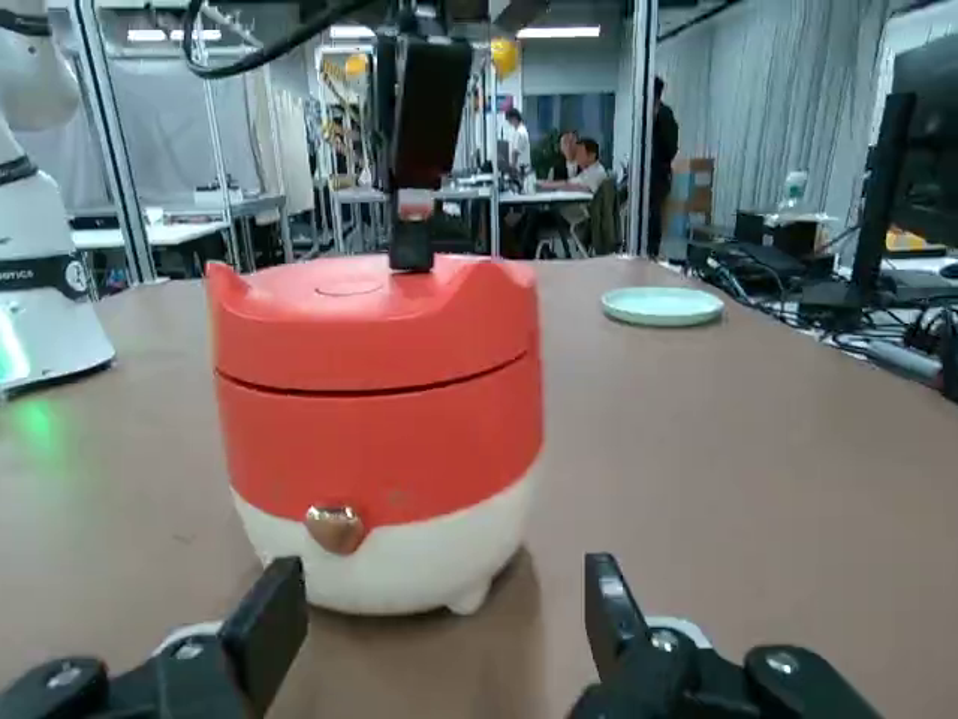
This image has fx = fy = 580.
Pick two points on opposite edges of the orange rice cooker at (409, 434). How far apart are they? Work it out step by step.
Actual size ~ 15.8 cm
Edge pixels: (224, 444), (541, 428)
Apparent size = sqrt((541 - 224)**2 + (444 - 428)**2) = 317 px
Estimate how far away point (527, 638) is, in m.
0.305
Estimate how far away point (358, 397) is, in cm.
24.3
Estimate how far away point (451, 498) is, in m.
0.269
